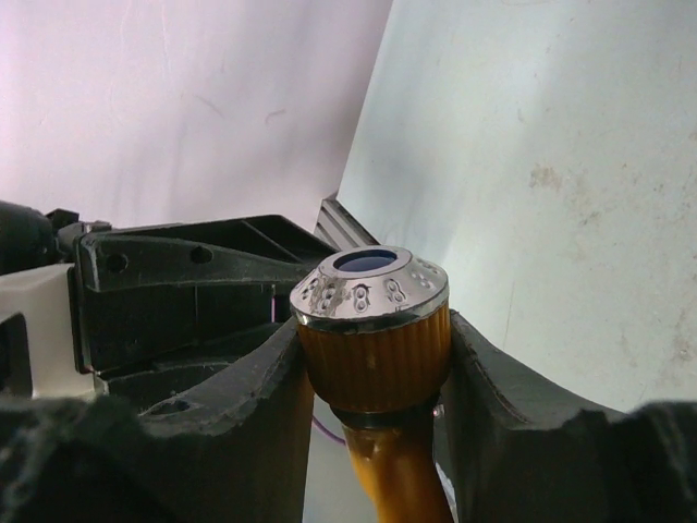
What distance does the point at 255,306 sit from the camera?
256 mm

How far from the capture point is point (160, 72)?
649 mm

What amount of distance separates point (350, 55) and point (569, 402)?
73.1 cm

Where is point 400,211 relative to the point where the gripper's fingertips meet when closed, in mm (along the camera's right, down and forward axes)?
(57, -81, 444)

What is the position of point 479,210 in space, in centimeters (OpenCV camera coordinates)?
(13.1, -5.0, 45.9)

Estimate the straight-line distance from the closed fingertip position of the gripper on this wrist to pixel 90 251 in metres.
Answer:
0.12

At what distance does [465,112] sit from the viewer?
0.49m

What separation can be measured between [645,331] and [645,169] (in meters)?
0.11

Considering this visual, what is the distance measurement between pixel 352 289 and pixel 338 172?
2.357 ft

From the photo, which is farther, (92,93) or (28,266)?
(92,93)

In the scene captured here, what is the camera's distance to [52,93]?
62.1cm

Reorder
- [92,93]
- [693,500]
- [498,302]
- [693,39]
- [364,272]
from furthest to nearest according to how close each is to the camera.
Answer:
[92,93]
[498,302]
[693,39]
[364,272]
[693,500]

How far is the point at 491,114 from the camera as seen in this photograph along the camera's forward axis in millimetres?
454

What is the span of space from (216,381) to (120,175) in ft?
2.25

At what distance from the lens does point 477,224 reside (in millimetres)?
459

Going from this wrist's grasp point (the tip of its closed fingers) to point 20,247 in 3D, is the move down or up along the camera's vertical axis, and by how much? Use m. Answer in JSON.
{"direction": "up", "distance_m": 0.025}

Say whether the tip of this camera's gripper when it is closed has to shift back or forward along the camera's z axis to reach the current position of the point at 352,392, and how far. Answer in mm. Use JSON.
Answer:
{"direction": "back", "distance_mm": 44}

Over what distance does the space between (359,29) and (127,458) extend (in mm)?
759

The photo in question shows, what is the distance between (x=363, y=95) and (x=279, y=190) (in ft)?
0.68

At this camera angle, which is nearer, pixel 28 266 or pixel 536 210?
pixel 28 266

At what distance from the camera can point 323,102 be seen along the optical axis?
2.433 ft

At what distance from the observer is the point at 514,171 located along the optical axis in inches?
16.54

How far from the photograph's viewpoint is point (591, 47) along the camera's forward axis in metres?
0.36

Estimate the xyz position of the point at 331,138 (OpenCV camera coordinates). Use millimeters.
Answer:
(-26, -200, 771)

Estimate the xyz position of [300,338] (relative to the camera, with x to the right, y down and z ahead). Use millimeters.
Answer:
(-12, 19, 119)

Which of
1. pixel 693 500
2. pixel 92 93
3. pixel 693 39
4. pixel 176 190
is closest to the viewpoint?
pixel 693 500

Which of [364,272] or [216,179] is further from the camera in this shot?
[216,179]
